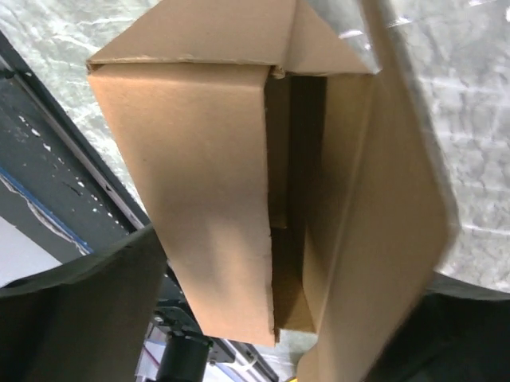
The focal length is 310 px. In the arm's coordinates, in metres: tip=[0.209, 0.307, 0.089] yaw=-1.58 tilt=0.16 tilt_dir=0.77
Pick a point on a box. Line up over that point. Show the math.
Box: pixel (205, 95)
Going straight down, the gripper lands at: (249, 228)
Error right in the image: about -0.005 m
Error up in the image: about 0.080 m
Image right, in the arm's axes = (cos(yaw), sin(yaw)) = (cos(-1.58), sin(-1.58)) = (-0.009, -1.000)
Image up, in the arm's axes = (-sin(yaw), cos(yaw)) = (1.000, -0.009)
Move = error right * image right + error up * image up = -0.005 * (-0.009, -1.000) + 0.080 * (1.000, -0.009) = (0.080, 0.004) m
New position = tip + move = (0.209, 0.307) + (0.080, 0.004) = (0.289, 0.311) m
Distance to move = sqrt(0.080^2 + 0.004^2) = 0.080 m
Lined up before the move (within 0.02 m)? 0.080 >= 0.02, so no
